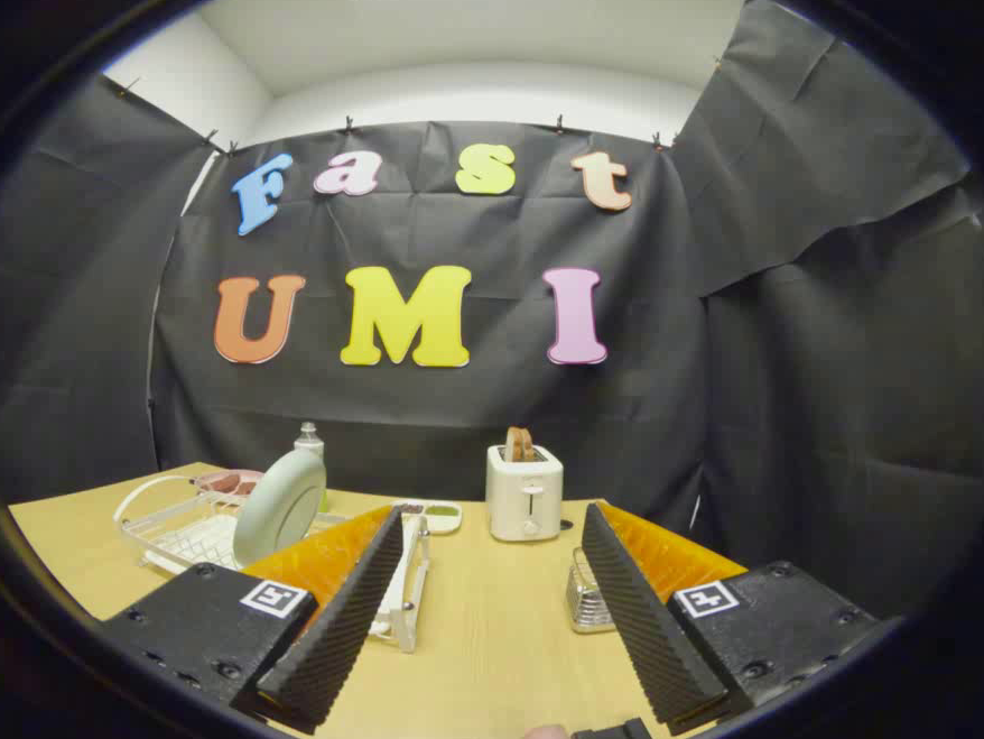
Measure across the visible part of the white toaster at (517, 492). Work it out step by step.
Physical span ~ 13.0 cm
Edges: (485, 492), (562, 492)
Span in the image = 562 - 485 = 77 px
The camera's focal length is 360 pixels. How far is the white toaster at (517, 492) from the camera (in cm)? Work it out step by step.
Depth = focal length * physical span / span in the image = 360 * 13.0 / 77 = 60.8 cm
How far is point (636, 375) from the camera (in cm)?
96.9
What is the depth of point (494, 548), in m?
0.53
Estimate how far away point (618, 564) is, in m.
0.10
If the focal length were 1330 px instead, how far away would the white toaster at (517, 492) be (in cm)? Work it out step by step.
Depth = focal length * physical span / span in the image = 1330 * 13.0 / 77 = 224.5 cm
